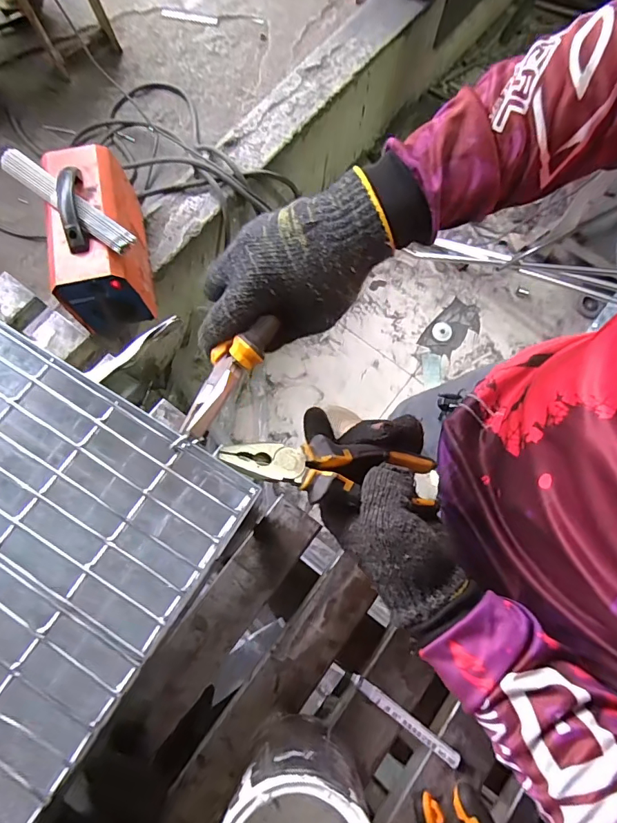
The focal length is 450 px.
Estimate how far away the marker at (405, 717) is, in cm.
37.3
